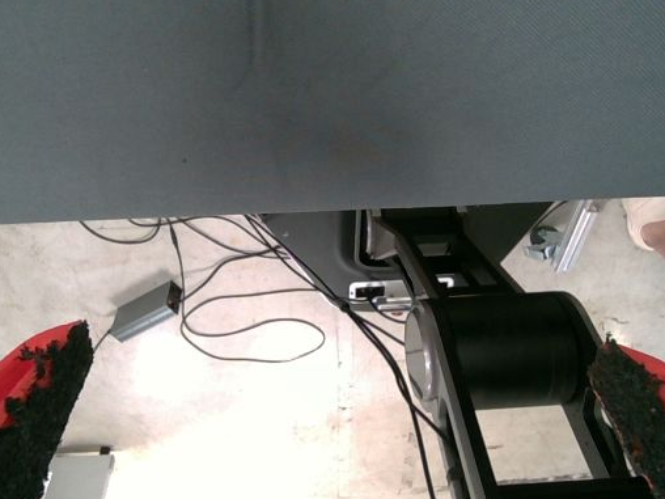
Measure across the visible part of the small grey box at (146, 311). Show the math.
Physical span ≈ 23.8 cm
Opposite edges: (110, 330), (181, 293)
Span in pixels = √((181 − 110)² + (330 − 293)²) = 80 px
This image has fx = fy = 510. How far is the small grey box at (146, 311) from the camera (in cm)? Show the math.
Distance = focal length × physical span / span in pixels = 510 × 23.8 / 80 = 151.7 cm
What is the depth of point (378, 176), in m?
0.232
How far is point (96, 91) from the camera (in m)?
0.203
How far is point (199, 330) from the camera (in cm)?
161.8
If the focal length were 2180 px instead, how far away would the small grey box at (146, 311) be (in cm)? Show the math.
Distance = focal length × physical span / span in pixels = 2180 × 23.8 / 80 = 648.5 cm
